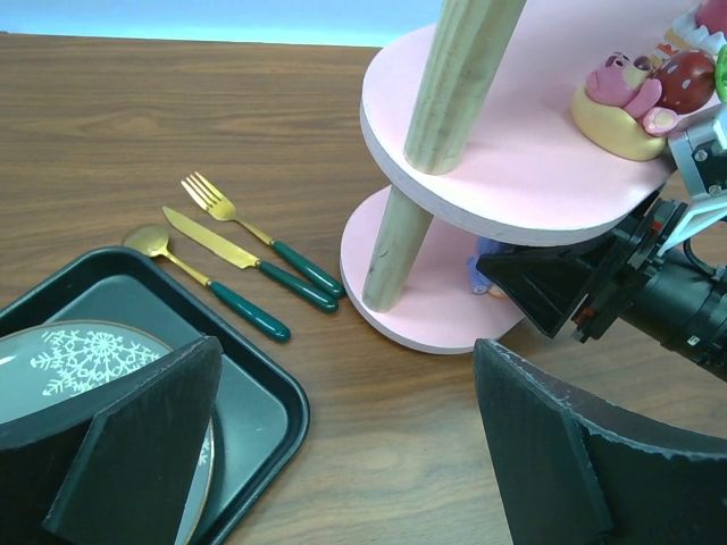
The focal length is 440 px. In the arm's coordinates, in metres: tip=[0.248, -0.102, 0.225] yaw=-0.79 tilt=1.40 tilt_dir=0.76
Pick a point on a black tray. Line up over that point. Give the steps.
Black tray: at (282, 400)
Going straight down, the gripper lands at: (324, 461)
Gap right in the image ≈ -0.036 m
Gap up in the image ≈ 0.044 m
Image right, in the arm's axes = (cos(yaw), sin(yaw)) = (cos(-0.79), sin(-0.79)) = (0.704, -0.710)
Image up, in the arm's axes = (-sin(yaw), cos(yaw)) = (0.710, 0.704)
Move = gap right * image right + gap up * image up = -0.036 * (0.704, -0.710) + 0.044 * (0.710, 0.704) = (0.006, 0.057) m
New position = tip + move = (0.248, -0.102) + (0.006, 0.057) = (0.254, -0.045) m
Length of the move = sqrt(0.006^2 + 0.057^2) = 0.057 m
Lined up before moving (within 0.02 m)? 0.057 >= 0.02, so no
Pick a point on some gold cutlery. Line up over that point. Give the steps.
Gold cutlery: at (233, 252)
Going straight down, the gripper lands at: (324, 461)
Gap right in the image ≈ -0.093 m
Gap up in the image ≈ 0.176 m
Image right, in the arm's axes = (cos(yaw), sin(yaw)) = (cos(-0.79), sin(-0.79)) = (0.704, -0.710)
Image up, in the arm's axes = (-sin(yaw), cos(yaw)) = (0.710, 0.704)
Move = gap right * image right + gap up * image up = -0.093 * (0.704, -0.710) + 0.176 * (0.710, 0.704) = (0.059, 0.190) m
New position = tip + move = (0.248, -0.102) + (0.059, 0.190) = (0.307, 0.088) m
Length of the move = sqrt(0.059^2 + 0.190^2) = 0.199 m
Lined up before moving (within 0.02 m)? 0.199 >= 0.02, so no
